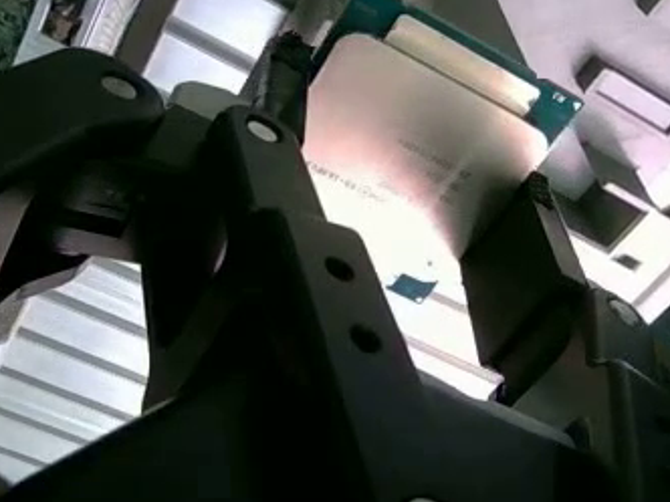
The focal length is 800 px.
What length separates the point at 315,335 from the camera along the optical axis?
8.0 cm

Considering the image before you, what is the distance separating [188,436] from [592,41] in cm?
36.5

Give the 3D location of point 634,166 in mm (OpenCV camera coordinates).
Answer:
(161, -46, 429)

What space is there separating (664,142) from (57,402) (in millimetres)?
401

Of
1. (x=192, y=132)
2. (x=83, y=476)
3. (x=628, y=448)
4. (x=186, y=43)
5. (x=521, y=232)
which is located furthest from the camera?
(x=186, y=43)

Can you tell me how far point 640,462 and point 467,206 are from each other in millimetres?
74

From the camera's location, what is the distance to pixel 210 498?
0.230 ft

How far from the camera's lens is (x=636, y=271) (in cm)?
48.0

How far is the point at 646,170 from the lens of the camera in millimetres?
431

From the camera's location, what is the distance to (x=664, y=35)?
386 mm

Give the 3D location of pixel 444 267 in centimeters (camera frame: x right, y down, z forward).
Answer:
(2.1, 0.3, 15.5)

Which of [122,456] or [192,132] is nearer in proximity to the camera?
[122,456]

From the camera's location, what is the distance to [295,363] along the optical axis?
81 mm

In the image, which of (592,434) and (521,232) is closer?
(592,434)

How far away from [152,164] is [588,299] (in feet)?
0.23

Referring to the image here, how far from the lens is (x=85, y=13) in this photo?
0.715ft

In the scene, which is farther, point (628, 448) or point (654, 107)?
point (654, 107)

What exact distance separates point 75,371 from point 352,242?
44.9cm

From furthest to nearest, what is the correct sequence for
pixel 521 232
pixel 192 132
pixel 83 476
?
pixel 521 232 → pixel 192 132 → pixel 83 476

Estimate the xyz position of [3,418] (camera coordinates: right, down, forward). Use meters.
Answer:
(-0.222, 0.112, 0.536)

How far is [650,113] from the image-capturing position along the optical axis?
403mm

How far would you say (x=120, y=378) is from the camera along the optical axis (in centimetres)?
50.7

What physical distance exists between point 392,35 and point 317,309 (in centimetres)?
8.9
